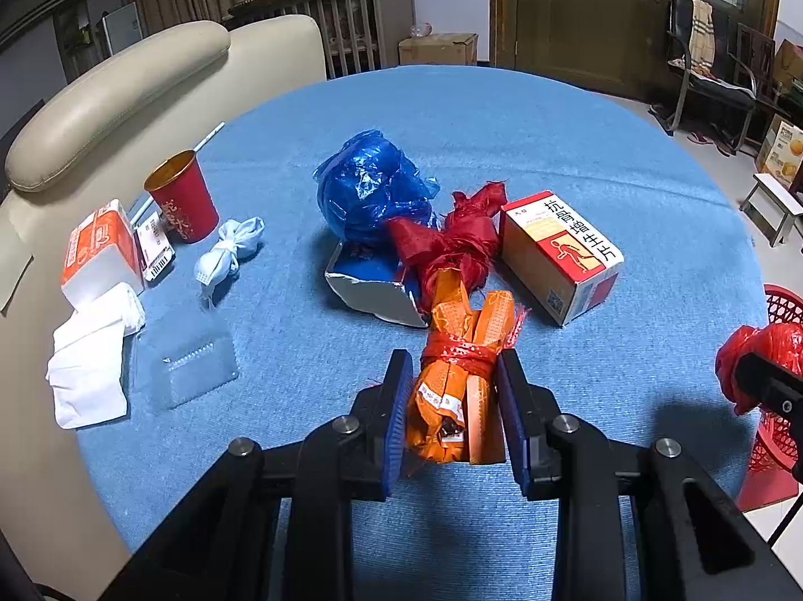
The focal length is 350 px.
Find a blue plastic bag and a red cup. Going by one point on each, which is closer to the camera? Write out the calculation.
Blue plastic bag: pixel (367, 183), depth ≈ 18.2 cm
Red cup: pixel (176, 185), depth ≈ 25.1 cm
Comparison: 18.2 < 25.1
Answer: blue plastic bag
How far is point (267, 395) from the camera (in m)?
0.20
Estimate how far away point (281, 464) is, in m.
0.06
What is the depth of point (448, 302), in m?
0.12
